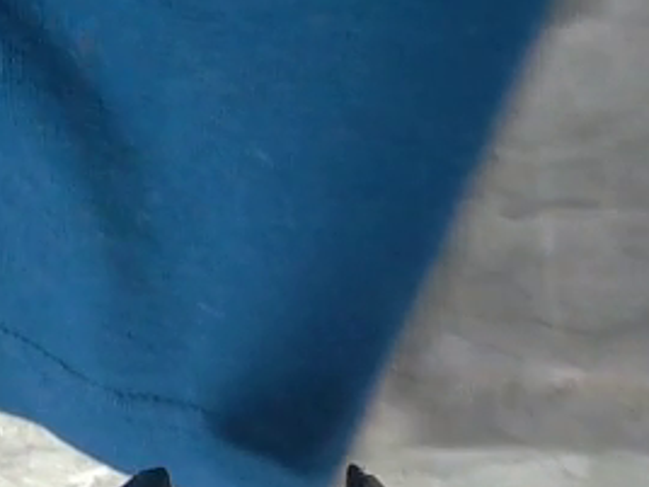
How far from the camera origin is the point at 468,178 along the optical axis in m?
0.116

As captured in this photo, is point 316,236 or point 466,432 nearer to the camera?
point 316,236

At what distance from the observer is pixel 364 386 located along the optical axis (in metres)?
0.146

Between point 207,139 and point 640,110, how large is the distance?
0.168ft

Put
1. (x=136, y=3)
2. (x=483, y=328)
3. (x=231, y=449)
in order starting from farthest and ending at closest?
(x=231, y=449) > (x=483, y=328) > (x=136, y=3)

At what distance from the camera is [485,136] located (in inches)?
4.41

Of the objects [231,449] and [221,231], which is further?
[231,449]

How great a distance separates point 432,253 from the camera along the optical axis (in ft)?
0.412

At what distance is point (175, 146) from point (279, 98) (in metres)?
0.017

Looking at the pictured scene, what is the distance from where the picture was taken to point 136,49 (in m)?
0.116

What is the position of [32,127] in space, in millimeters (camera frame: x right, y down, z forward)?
(-39, -15, 128)

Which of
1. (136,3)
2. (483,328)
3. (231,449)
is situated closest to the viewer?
(136,3)

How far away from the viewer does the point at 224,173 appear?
0.410 feet

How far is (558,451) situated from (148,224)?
2.81 inches

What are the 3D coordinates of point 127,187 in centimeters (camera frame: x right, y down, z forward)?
(-2.7, -0.7, 13.1)

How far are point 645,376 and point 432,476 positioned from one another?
4.3cm

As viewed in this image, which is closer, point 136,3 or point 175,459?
point 136,3

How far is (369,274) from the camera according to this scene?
0.428 ft

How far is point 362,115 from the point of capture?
0.374 ft

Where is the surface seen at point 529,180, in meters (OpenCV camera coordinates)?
(0.024, -0.007, 0.115)

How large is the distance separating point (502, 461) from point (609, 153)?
0.201 feet

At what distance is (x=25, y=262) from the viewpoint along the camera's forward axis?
147 millimetres
